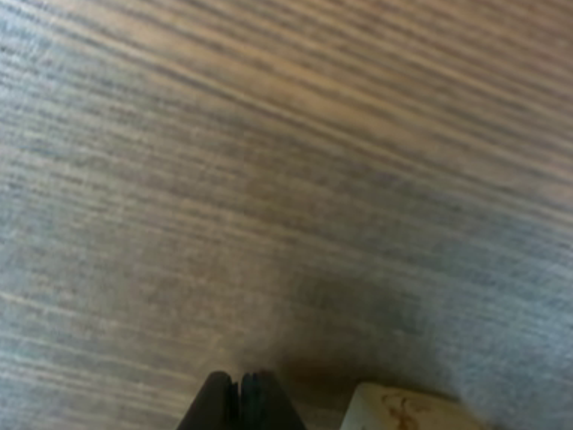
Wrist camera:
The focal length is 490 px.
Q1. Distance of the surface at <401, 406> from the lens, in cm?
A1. 11.1 cm

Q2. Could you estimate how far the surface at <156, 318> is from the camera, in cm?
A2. 10.8 cm

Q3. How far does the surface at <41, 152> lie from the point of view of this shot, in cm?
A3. 9.9 cm

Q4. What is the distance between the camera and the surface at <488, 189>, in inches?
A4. 4.6 in

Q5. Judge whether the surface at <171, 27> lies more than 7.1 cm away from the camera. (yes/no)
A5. Yes

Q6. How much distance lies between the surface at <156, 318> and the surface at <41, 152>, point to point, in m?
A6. 0.044 m

